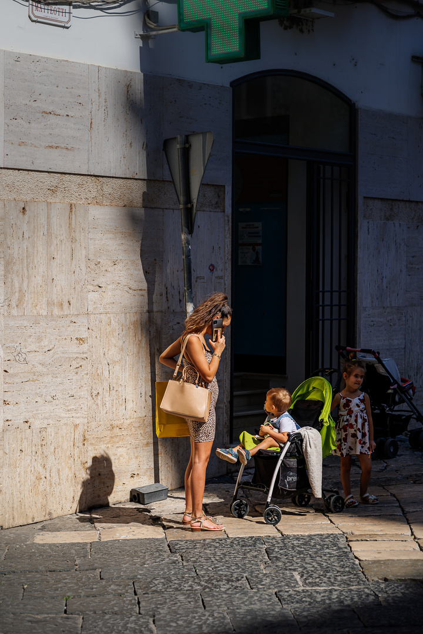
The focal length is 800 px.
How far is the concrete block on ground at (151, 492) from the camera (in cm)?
682.2
